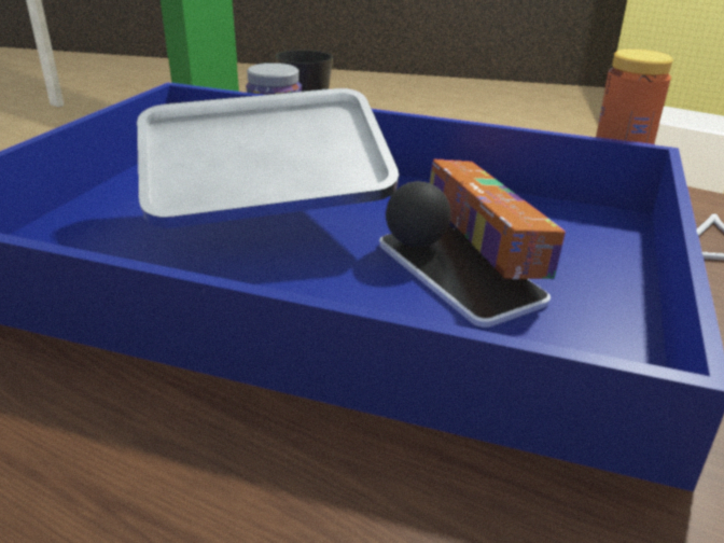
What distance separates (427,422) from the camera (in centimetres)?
41.3

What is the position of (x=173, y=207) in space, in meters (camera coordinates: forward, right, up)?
(0.565, -0.159, 0.054)

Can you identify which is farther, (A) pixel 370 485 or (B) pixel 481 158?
(B) pixel 481 158

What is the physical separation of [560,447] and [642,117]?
0.45m

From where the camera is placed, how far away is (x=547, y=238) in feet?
1.66

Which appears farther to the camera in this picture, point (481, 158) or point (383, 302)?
point (481, 158)

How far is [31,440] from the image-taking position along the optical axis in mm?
405

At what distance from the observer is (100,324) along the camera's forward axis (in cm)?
47.0

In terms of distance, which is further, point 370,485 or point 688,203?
point 688,203

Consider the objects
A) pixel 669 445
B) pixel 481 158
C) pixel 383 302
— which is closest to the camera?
pixel 669 445

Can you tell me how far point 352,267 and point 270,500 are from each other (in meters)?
0.26

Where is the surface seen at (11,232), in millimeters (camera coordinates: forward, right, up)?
(627, -326, 37)

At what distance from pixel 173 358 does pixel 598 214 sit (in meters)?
0.46

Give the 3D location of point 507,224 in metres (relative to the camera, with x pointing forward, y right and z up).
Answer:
(0.508, 0.114, 0.037)

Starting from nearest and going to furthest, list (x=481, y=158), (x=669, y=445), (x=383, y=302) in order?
(x=669, y=445)
(x=383, y=302)
(x=481, y=158)

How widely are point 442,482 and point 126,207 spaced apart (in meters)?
0.46

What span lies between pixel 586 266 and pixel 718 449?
0.732 feet

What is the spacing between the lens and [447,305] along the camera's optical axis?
53.1 cm

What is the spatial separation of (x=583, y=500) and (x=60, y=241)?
0.50 metres

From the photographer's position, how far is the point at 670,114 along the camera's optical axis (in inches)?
94.22

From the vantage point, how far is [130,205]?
68.5cm

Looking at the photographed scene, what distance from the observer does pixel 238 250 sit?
606 mm

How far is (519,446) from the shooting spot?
1.303 feet
